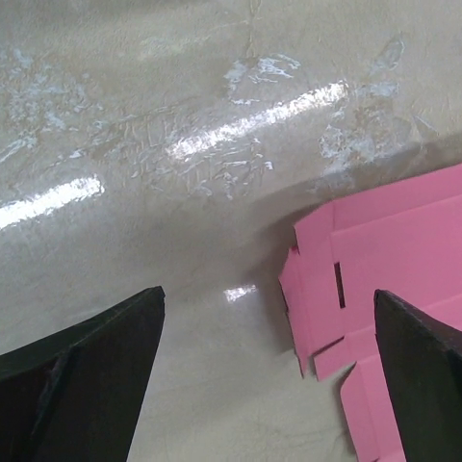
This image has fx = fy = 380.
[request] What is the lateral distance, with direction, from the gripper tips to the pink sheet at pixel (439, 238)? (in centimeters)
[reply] Roughly 10.8 cm to the right for the pink sheet.
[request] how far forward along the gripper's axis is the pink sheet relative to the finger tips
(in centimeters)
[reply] Something like 8.1 cm.
